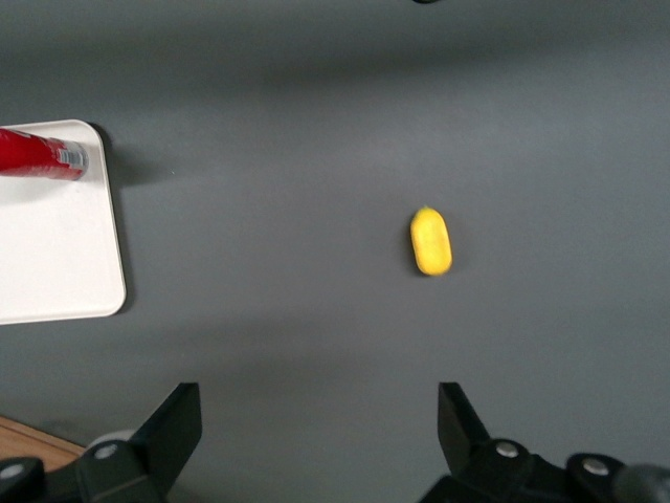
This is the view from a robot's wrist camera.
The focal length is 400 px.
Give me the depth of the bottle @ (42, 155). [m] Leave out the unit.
0.452
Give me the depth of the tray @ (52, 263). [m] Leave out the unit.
0.560
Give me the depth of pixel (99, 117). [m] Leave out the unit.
0.536
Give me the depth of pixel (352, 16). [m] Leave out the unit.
0.519
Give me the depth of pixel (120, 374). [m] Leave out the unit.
0.578
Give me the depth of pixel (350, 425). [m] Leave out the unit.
0.585
